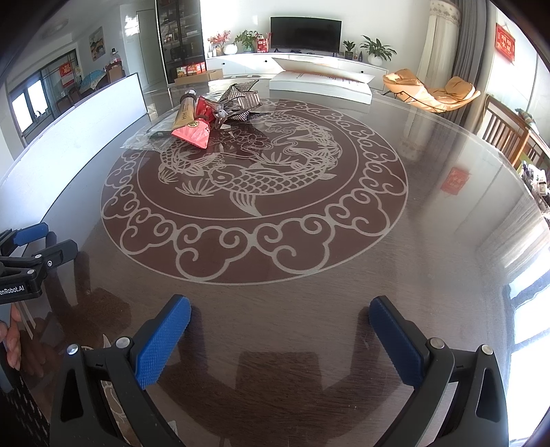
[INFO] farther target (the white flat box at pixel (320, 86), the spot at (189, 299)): The white flat box at pixel (320, 86).
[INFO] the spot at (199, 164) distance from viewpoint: 0.20 meters.
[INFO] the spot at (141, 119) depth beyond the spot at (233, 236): 0.17 meters.
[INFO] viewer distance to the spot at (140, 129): 0.28 meters.
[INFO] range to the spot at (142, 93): 0.30 meters.
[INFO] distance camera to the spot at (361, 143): 0.23 meters.
